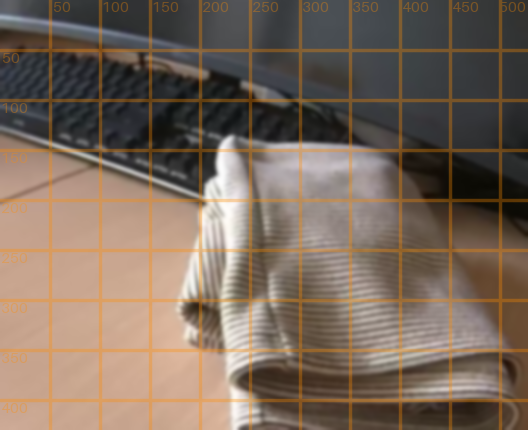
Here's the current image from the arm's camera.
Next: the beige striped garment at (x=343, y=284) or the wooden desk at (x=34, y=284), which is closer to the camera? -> the beige striped garment
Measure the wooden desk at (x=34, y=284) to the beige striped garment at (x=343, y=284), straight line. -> approximately 196 millimeters
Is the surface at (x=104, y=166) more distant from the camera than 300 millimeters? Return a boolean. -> true
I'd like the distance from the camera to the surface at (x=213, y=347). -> approximately 316 millimeters
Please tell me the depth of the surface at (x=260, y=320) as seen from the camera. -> approximately 272 millimeters
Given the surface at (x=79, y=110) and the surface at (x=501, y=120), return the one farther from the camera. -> the surface at (x=79, y=110)
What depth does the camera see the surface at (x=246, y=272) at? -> approximately 294 millimeters
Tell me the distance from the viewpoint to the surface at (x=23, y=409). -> approximately 263 millimeters
